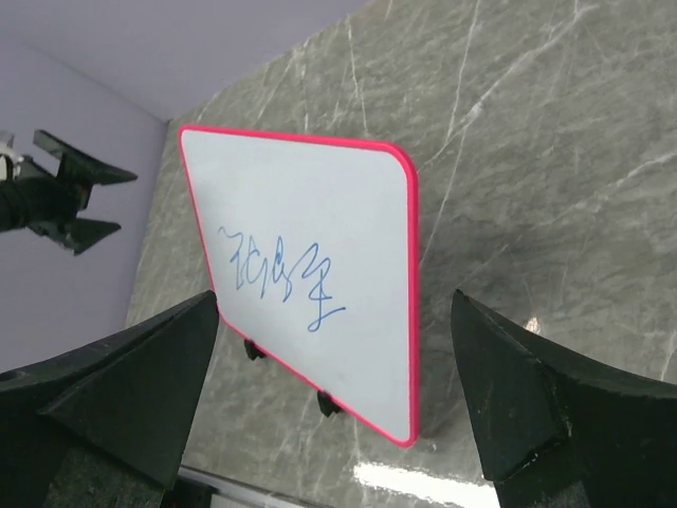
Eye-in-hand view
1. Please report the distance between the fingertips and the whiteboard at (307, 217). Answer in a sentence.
From the end effector fingertips to the whiteboard it is 8.8 inches.
